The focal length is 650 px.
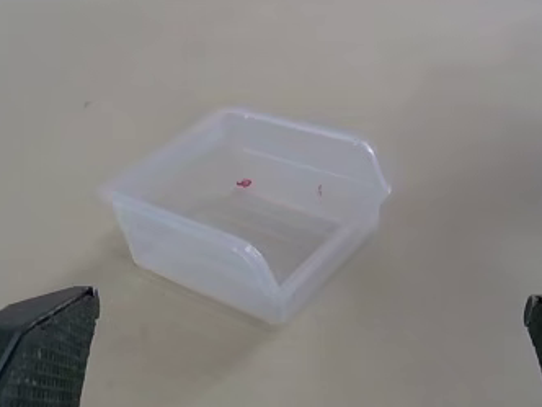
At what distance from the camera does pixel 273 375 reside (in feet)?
0.837

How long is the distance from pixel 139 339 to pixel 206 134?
135 mm

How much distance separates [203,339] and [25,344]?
0.685 feet

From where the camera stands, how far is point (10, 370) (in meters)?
0.068

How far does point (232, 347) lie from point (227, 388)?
0.073 ft

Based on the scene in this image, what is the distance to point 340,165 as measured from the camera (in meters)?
0.337

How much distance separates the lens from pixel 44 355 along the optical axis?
0.254 feet

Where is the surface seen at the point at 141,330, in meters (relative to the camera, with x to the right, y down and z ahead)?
(-0.058, 0.057, 0.284)

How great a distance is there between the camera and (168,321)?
11.34 inches

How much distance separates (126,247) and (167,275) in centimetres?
4.0

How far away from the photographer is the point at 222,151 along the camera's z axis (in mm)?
380

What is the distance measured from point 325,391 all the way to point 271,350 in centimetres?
3.2

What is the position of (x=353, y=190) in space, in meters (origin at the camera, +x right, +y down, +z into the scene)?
(0.042, -0.006, 0.334)

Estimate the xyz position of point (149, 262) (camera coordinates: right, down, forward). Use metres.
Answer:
(-0.059, 0.029, 0.314)

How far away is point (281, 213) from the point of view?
1.149 feet

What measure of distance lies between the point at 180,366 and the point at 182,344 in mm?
13

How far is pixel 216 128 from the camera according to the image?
0.375 metres

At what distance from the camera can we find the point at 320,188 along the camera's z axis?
34.6 cm
